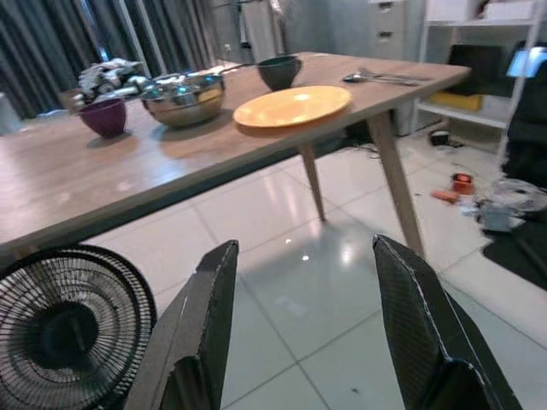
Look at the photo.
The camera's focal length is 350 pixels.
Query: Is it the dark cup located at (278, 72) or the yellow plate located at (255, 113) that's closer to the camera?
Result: yellow plate
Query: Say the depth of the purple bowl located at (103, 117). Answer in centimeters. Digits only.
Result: 69.2
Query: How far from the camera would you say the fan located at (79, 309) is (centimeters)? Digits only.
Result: 63.6
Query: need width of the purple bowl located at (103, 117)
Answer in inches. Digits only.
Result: 3.1
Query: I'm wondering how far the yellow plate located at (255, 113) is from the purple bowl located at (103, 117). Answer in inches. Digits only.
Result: 12.3
